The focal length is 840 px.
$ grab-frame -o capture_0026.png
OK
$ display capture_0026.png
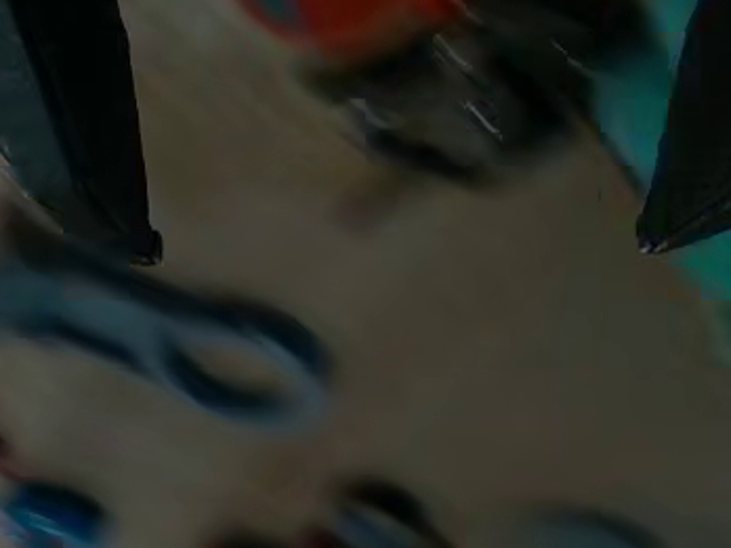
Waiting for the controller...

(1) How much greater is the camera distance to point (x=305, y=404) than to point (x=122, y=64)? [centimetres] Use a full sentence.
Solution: Depth-wise, point (x=305, y=404) exceeds point (x=122, y=64) by 23.1 cm.
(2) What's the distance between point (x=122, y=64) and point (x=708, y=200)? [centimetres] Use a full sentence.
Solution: The 3D distance between point (x=122, y=64) and point (x=708, y=200) comes to 6.9 cm.
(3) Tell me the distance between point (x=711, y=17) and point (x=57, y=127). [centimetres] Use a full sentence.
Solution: The vector from point (x=711, y=17) to point (x=57, y=127) has a length of 7.3 cm.
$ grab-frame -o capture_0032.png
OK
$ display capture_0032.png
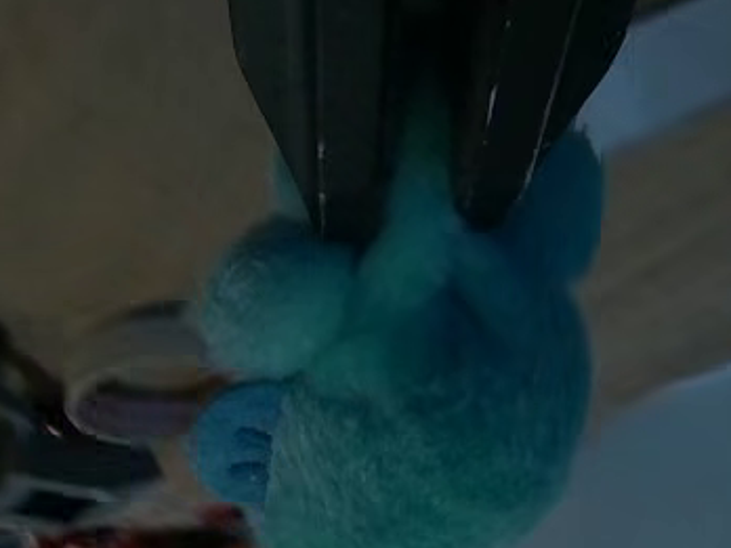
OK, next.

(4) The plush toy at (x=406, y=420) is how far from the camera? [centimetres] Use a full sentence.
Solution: From the lens, the plush toy at (x=406, y=420) is about 9.5 cm away.
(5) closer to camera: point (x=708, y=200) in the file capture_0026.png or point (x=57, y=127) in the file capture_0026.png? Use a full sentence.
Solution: Depth-wise, of point (x=708, y=200) in the file capture_0026.png and point (x=57, y=127) in the file capture_0026.png, the nearer is point (x=57, y=127) in the file capture_0026.png.
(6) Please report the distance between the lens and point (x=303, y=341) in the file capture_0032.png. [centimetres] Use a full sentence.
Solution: The distance between the lens and point (x=303, y=341) in the file capture_0032.png is 9.8 cm.
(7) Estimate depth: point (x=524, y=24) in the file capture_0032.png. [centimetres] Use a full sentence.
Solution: From the look of it, point (x=524, y=24) in the file capture_0032.png is 7.2 cm from the camera.
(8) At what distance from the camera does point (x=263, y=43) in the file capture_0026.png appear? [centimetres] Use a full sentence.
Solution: Relative to the camera, point (x=263, y=43) in the file capture_0026.png sits at a depth of 20.2 cm.
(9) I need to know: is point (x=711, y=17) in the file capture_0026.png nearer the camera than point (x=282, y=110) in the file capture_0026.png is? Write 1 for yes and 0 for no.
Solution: 1
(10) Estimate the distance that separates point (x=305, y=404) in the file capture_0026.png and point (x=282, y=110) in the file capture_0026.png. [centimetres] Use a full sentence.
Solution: Point (x=305, y=404) in the file capture_0026.png and point (x=282, y=110) in the file capture_0026.png are 14.5 cm apart.
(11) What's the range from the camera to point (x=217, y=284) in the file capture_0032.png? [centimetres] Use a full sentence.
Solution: The camera sees point (x=217, y=284) in the file capture_0032.png at a depth of 10.1 cm.
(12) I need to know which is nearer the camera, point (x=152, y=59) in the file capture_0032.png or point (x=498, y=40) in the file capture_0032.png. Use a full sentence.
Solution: Of point (x=152, y=59) in the file capture_0032.png and point (x=498, y=40) in the file capture_0032.png, the lower depth value goes to point (x=498, y=40) in the file capture_0032.png.
